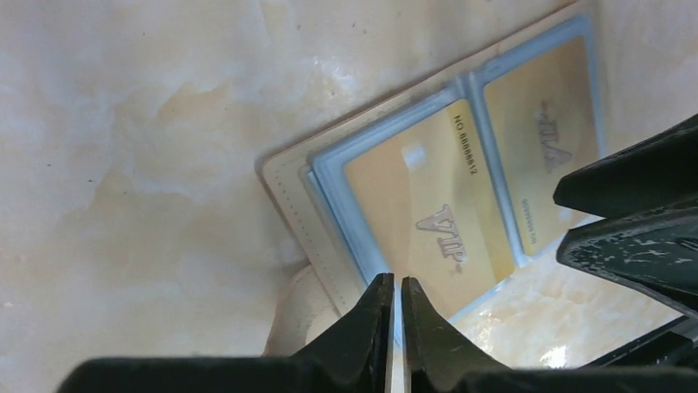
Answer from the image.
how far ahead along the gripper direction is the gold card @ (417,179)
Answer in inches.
1.4 inches
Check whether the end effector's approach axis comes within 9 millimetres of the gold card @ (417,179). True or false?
false
